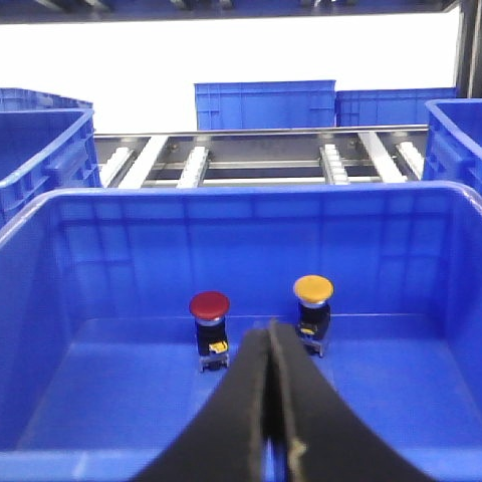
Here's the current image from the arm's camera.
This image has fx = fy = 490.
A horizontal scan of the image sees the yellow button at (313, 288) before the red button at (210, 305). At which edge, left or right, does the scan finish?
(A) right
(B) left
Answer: B
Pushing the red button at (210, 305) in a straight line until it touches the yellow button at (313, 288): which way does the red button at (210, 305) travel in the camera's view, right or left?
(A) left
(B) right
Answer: B
